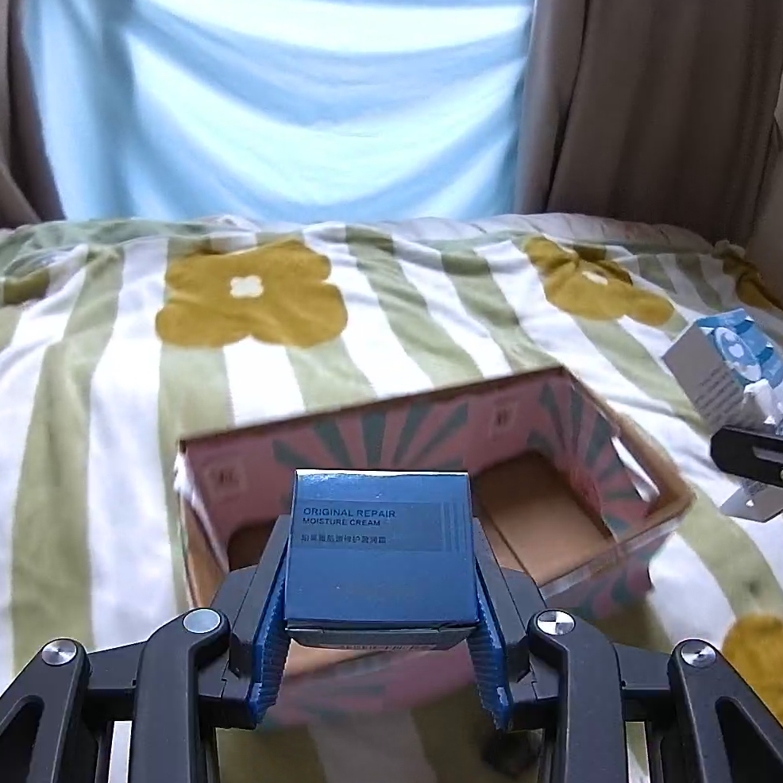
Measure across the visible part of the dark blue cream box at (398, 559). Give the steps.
Real span ≈ 3.7 cm
Edges: (286, 557), (474, 561)
Span in pixels = √((474 - 286)² + (561 - 557)²) = 188 px
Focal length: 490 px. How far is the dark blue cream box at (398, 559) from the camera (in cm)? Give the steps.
Depth = focal length · real span / span in pixels = 490 · 3.7 / 188 = 9.6 cm
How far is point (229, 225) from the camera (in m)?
0.729
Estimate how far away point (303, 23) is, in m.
0.758
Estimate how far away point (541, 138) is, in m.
0.913
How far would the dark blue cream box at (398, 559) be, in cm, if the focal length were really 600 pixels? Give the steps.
Depth = focal length · real span / span in pixels = 600 · 3.7 / 188 = 11.8 cm
